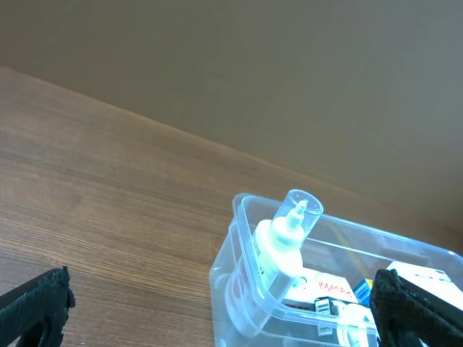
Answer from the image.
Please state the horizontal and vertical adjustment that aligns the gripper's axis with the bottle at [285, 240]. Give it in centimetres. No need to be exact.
You'd move 5 centimetres right and 8 centimetres down.
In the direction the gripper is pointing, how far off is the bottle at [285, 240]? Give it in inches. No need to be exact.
Estimated 5 inches.
